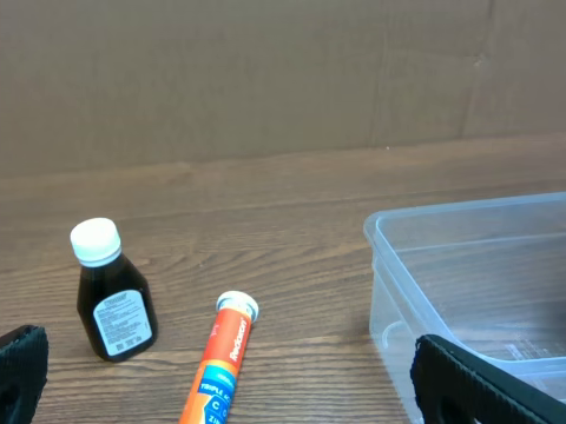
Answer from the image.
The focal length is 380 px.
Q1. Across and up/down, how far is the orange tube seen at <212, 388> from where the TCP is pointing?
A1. Left: 1.0 cm, then down: 13.0 cm

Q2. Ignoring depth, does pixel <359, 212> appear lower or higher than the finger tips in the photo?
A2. Higher

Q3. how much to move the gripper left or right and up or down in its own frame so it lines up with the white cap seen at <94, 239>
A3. Left: 8.8 cm, then down: 5.4 cm

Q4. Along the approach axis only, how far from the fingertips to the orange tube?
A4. 9.5 cm

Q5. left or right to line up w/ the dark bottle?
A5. Left

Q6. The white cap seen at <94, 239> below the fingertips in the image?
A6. No

